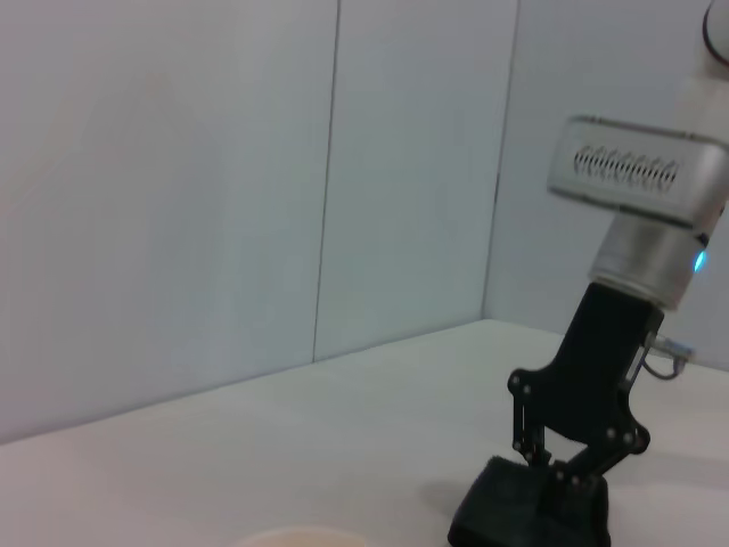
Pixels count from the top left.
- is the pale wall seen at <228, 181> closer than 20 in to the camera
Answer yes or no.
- No.
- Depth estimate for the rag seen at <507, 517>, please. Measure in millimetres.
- About 414 mm.
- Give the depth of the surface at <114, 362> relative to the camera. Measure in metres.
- About 0.581 m.
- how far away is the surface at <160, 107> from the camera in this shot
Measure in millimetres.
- About 566 mm.
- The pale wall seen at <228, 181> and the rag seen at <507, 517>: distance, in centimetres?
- About 38.0 cm.
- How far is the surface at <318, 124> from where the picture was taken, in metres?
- About 0.712 m.
